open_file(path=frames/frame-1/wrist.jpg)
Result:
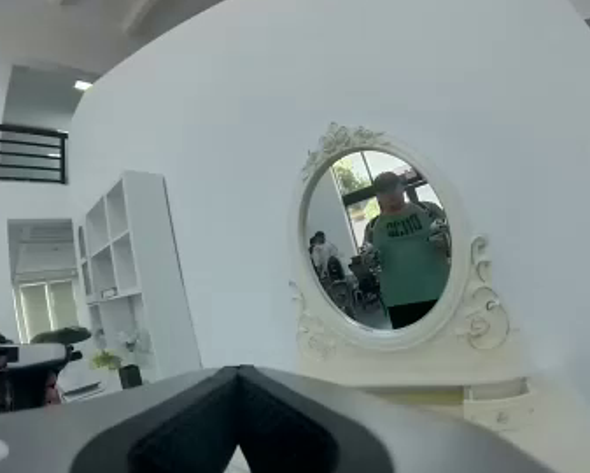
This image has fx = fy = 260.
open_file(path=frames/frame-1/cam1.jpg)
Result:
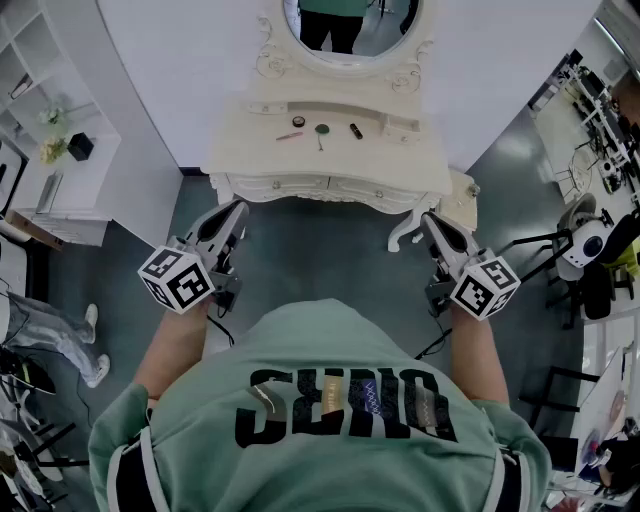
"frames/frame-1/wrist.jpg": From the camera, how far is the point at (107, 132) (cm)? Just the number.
168.3
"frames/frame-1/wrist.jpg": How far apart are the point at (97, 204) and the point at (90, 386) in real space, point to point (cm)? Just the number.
104.9
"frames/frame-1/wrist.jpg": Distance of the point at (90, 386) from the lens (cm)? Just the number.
100.5
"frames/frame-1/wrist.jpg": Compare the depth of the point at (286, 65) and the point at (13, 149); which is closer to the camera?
point at (286, 65)
